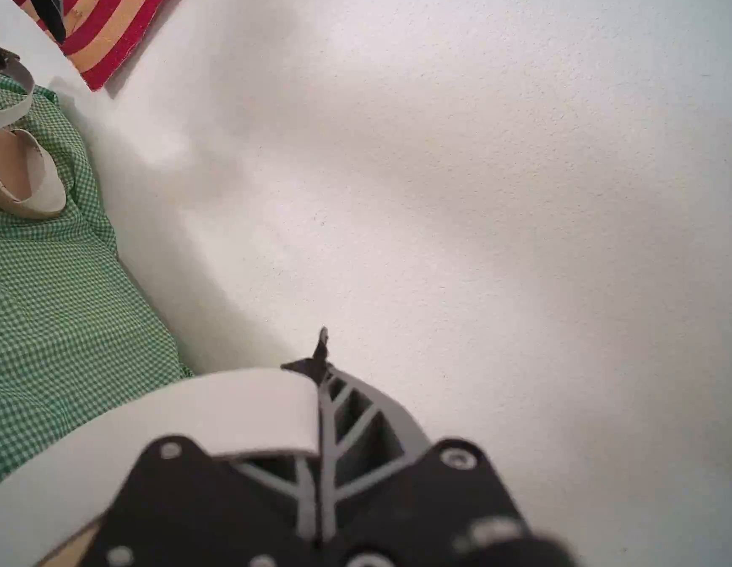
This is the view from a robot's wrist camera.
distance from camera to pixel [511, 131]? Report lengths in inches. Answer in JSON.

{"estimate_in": 15.1}

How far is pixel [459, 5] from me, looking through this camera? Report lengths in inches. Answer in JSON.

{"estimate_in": 15.1}

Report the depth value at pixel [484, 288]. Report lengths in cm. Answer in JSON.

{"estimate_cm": 39.8}

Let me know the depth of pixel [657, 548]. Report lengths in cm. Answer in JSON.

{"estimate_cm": 36.6}

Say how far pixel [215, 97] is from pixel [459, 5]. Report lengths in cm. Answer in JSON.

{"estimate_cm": 29.3}

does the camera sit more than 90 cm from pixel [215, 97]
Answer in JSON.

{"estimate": false}

